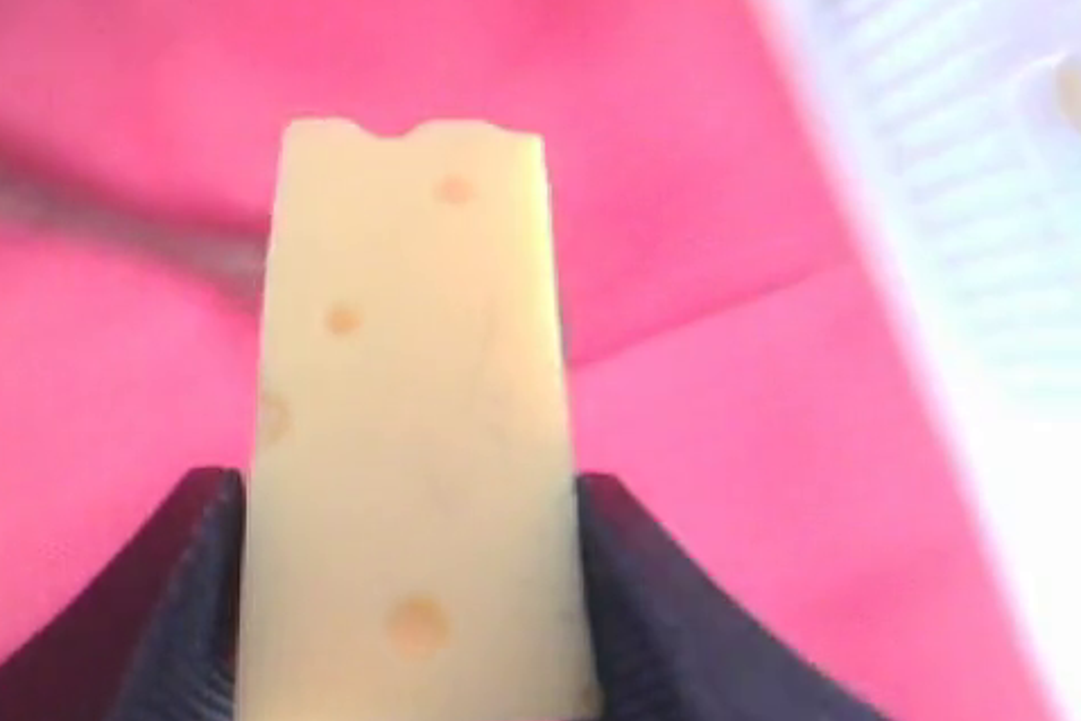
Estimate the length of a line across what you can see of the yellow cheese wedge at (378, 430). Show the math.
True size ≈ 3.0 cm
Endpoints: (258, 430), (568, 430)
Size in the image = 568 - 258 = 310 px
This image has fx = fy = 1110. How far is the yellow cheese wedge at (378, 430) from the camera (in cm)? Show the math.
Distance from the camera = focal length × true size / size in the image = 1110 × 3.0 / 310 = 10.7 cm
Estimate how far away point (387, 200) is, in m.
0.124
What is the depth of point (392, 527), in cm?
10.3
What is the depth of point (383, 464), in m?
0.107
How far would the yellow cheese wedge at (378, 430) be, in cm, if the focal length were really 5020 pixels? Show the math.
Distance from the camera = focal length × true size / size in the image = 5020 × 3.0 / 310 = 48.6 cm
